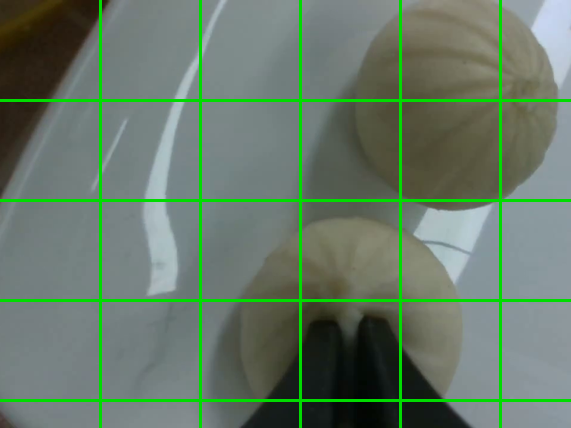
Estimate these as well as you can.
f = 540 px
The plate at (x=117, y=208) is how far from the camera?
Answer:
123 mm
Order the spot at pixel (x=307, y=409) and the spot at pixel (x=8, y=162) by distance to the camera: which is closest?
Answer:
The spot at pixel (x=307, y=409)
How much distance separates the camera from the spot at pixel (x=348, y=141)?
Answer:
140 mm
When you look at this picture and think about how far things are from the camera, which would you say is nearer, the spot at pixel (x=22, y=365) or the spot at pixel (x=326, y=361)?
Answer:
The spot at pixel (x=326, y=361)
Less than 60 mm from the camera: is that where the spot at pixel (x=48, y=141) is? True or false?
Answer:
False
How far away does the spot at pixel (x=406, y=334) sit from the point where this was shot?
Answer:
113 mm
